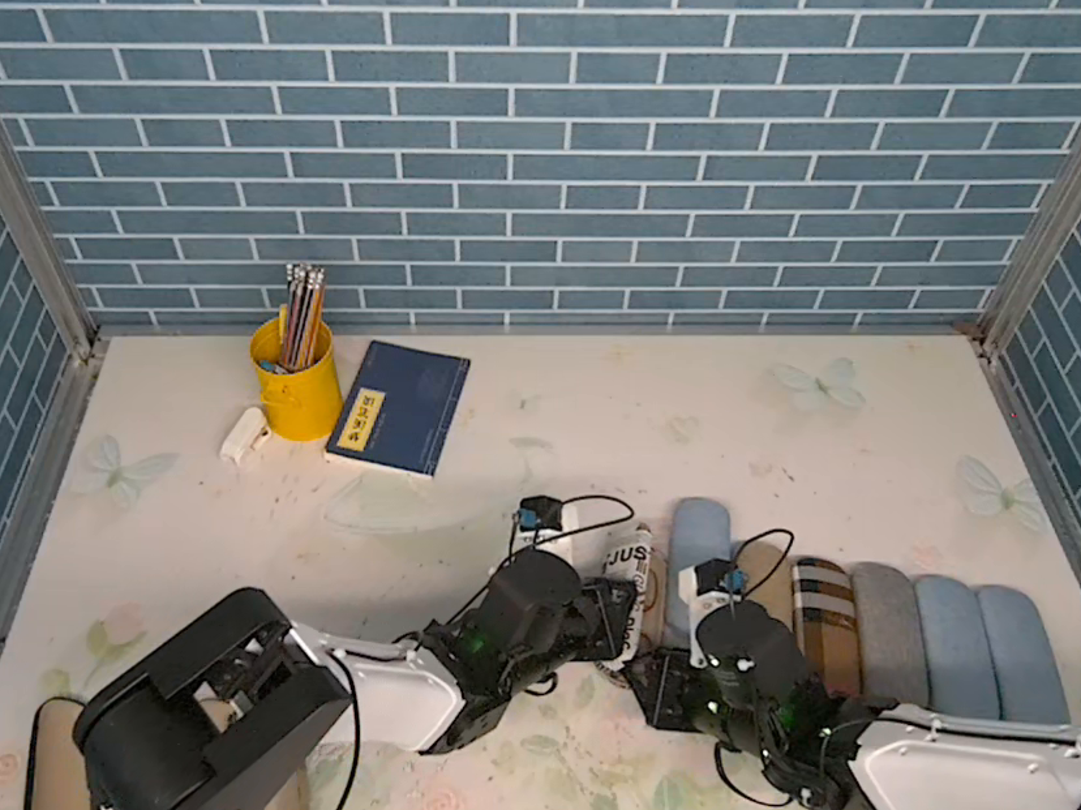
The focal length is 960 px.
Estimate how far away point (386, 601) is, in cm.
99.1
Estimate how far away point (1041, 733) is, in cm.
54.7
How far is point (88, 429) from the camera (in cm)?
112.9
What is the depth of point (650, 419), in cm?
115.0
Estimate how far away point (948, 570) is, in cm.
103.1
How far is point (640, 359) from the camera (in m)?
1.216
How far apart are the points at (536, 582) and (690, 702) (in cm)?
18.5
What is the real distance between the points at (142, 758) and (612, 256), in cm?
84.1
